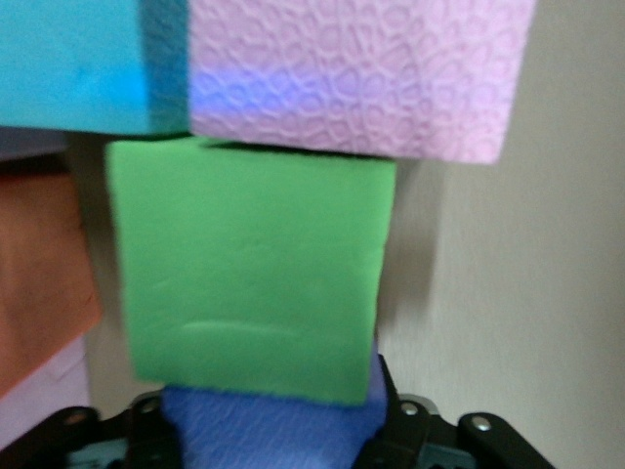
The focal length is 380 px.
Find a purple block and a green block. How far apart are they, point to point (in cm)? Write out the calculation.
Purple block: pixel (273, 431), depth ≈ 9.1 cm
Green block: pixel (249, 264), depth ≈ 8.1 cm
Gap in the image plane ≈ 4.1 cm
Depth gap = 9.1 − 8.1 = 1.0 cm
Straight-line distance = √(gap in the image plane² + depth gap²) = √(4.1² + 1.0²) = 4.2 cm
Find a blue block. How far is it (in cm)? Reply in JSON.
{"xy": [68, 59], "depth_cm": 7.3}
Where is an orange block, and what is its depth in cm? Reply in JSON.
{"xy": [39, 264], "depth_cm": 12.7}
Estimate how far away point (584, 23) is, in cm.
11.6
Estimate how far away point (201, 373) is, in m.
0.089
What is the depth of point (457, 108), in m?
0.065
